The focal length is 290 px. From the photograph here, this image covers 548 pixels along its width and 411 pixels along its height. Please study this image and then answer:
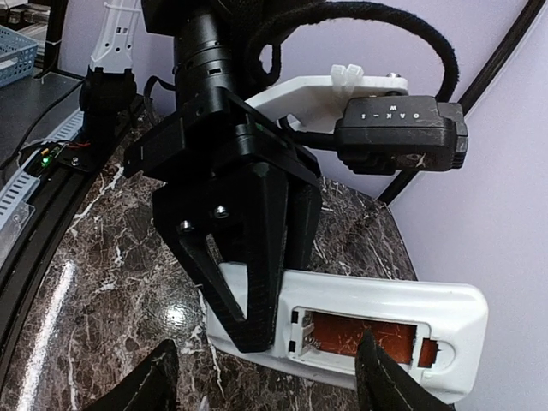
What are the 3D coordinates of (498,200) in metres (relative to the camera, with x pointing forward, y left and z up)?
(0.503, -0.509, 0.012)

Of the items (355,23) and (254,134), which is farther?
(355,23)

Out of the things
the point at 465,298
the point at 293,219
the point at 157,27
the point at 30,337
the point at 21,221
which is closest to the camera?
the point at 465,298

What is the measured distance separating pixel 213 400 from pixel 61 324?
192mm

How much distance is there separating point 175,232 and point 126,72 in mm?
370

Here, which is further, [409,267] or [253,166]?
[409,267]

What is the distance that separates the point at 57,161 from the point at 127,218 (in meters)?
0.161

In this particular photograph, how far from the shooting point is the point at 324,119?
134mm

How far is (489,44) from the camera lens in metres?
0.529

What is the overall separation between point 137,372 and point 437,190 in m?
0.799

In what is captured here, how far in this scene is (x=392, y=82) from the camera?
0.343 ft

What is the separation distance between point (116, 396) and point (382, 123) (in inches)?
4.83

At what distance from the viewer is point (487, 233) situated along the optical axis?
51.1cm

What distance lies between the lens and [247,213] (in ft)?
0.375

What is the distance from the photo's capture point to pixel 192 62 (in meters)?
0.152

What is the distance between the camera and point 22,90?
450mm

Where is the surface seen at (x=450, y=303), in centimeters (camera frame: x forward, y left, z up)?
(8.6, -6.6, -3.4)

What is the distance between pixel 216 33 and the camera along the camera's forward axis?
0.499 ft

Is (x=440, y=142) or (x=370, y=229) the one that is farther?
(x=370, y=229)

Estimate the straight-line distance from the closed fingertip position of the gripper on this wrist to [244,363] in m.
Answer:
0.276

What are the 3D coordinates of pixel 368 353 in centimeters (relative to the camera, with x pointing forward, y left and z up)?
(8.1, -3.2, -4.6)

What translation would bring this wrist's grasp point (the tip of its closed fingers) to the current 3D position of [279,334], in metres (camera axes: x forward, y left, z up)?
(0.023, -0.005, -0.003)

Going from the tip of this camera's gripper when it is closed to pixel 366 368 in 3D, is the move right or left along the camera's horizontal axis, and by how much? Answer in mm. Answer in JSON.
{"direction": "right", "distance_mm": 32}

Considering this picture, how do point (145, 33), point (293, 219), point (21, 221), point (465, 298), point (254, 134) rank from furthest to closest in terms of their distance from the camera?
1. point (145, 33)
2. point (21, 221)
3. point (293, 219)
4. point (254, 134)
5. point (465, 298)

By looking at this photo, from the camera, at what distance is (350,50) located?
0.574m

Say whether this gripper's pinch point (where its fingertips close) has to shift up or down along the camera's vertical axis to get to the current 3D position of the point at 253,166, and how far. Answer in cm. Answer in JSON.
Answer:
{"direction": "up", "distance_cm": 6.7}

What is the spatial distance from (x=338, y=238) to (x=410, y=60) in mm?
460
